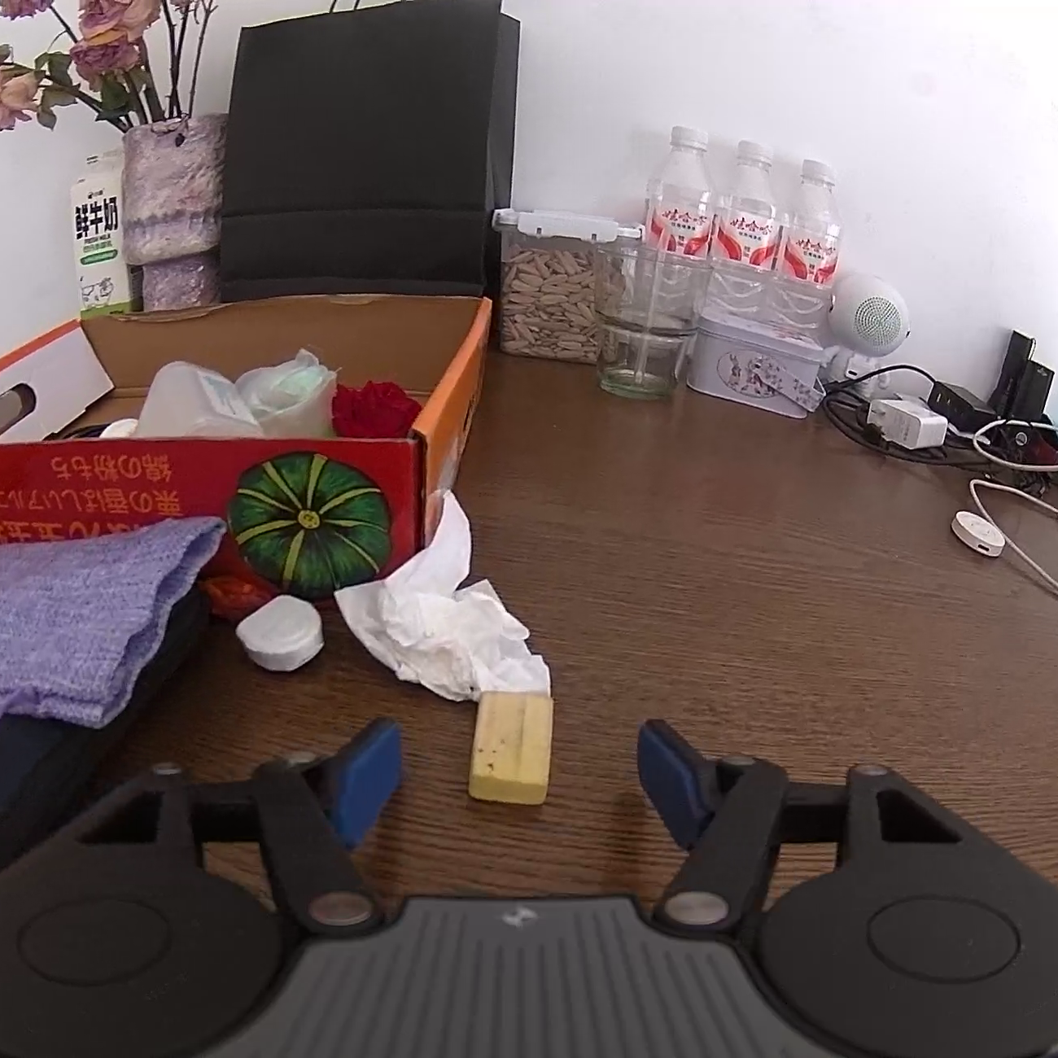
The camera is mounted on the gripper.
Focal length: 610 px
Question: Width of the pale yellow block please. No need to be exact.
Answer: Just about 0.02 m.

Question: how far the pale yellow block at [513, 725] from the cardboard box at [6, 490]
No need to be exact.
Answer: The distance is about 0.22 m.

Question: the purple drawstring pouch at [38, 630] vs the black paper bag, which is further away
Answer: Looks like the black paper bag.

